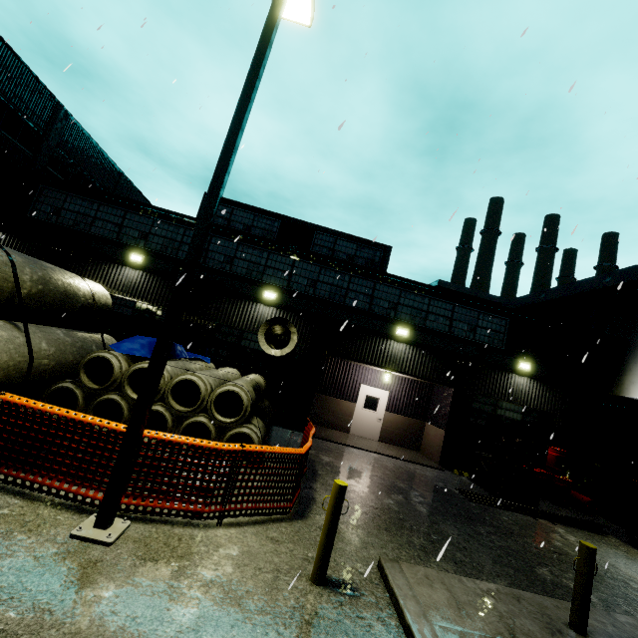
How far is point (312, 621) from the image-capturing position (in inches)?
146

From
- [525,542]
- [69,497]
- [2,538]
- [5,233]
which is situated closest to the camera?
[2,538]

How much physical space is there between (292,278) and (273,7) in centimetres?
979

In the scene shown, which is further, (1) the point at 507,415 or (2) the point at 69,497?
(1) the point at 507,415

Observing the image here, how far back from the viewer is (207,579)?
12.9ft

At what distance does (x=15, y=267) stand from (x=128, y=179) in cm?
2738

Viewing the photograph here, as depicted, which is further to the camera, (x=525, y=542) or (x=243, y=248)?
(x=243, y=248)

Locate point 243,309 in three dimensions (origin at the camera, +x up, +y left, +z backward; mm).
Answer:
(417, 3310, -14031)

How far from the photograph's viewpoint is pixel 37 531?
156 inches

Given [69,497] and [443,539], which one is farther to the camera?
[443,539]

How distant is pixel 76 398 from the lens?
8.73 meters

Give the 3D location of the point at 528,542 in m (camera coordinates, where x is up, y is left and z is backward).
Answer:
(-5.59, -5.24, -7.97)

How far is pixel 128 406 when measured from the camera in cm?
785

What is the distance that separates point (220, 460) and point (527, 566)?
266 inches

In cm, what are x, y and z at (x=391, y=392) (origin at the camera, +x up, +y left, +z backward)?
(-371, -366, -1614)

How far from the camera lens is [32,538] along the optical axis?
3828 mm

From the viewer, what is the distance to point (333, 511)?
448cm

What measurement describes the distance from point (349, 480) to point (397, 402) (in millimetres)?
7769

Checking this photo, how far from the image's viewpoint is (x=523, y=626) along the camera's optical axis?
4.42 metres

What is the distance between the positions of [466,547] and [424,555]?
57.9 inches

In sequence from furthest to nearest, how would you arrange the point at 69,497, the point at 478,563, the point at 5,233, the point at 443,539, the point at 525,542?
1. the point at 5,233
2. the point at 525,542
3. the point at 443,539
4. the point at 478,563
5. the point at 69,497

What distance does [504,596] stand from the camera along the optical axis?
198 inches

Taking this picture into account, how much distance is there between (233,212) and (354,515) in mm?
15920
